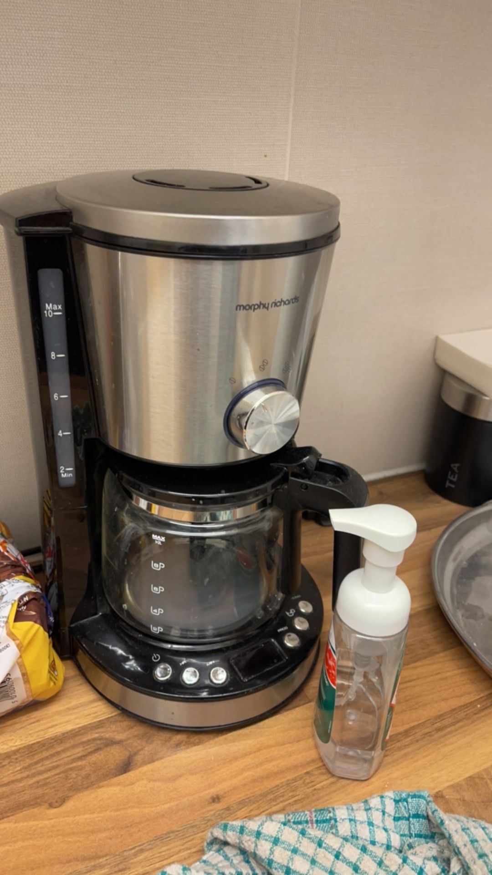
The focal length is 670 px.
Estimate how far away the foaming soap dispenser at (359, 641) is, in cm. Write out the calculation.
Endpoints: (375, 505), (352, 780)
True span ~ 22.8 cm
Apparent span = sqrt((375 - 352)**2 + (780 - 505)**2) = 276 px
Distance from the camera = focal length * true span / apparent span = 670 * 22.8 / 276 = 55.3 cm
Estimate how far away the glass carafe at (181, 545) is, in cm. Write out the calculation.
Endpoints: (101, 555), (281, 555)
True span ~ 16.6 cm
Apparent span = 281 - 101 = 180 px
Distance from the camera = focal length * true span / apparent span = 670 * 16.6 / 180 = 61.8 cm
